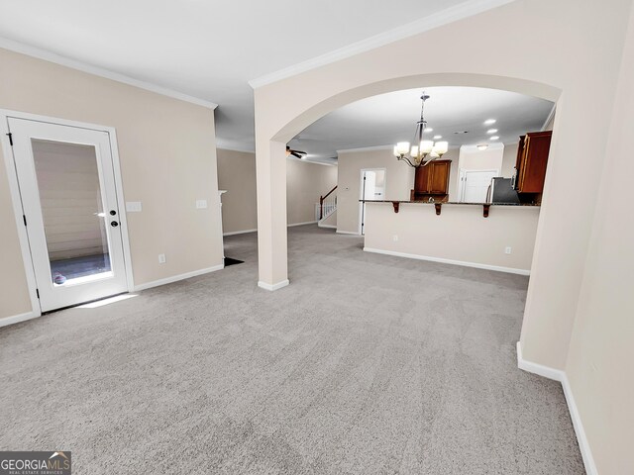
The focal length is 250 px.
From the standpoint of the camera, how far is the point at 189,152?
12.5ft

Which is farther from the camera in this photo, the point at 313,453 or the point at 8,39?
the point at 8,39

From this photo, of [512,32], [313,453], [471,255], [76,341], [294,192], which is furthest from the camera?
[294,192]

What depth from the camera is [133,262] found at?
11.0 feet

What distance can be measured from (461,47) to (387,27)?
629mm

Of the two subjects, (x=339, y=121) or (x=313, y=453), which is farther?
(x=339, y=121)

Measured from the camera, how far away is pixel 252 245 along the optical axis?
6.38 m

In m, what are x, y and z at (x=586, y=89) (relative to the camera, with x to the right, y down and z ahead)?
(1.63, -0.90, 1.54)

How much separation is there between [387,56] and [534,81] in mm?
1135

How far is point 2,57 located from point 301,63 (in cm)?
277

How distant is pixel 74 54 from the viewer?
259 cm

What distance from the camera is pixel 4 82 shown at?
2.37m

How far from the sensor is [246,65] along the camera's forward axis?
279 centimetres

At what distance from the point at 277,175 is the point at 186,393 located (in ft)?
8.24

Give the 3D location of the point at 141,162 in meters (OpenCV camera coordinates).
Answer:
(-2.30, -0.98, 3.32)

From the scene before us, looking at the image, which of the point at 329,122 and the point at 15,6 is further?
the point at 329,122

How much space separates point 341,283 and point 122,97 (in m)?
3.68

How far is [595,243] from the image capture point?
1.52 meters

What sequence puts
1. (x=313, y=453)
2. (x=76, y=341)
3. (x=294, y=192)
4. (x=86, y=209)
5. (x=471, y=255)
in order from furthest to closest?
1. (x=294, y=192)
2. (x=471, y=255)
3. (x=86, y=209)
4. (x=76, y=341)
5. (x=313, y=453)

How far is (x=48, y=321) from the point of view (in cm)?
259

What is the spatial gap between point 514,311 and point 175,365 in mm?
3449

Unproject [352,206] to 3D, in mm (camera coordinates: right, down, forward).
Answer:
(1140, -1012, 8234)

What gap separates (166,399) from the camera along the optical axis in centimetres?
161
